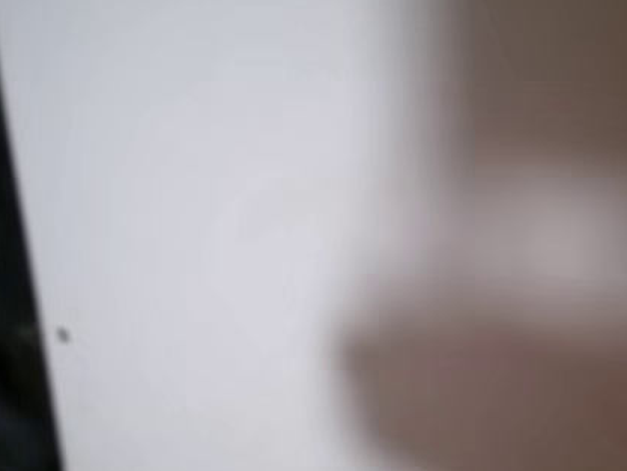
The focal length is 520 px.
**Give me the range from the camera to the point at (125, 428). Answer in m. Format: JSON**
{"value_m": 0.202}

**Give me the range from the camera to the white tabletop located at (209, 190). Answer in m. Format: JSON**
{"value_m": 0.133}

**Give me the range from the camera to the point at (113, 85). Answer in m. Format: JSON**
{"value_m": 0.146}

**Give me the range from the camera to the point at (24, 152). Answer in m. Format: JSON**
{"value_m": 0.190}

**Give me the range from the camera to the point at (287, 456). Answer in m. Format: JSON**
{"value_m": 0.144}

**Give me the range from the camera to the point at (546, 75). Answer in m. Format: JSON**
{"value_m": 0.083}

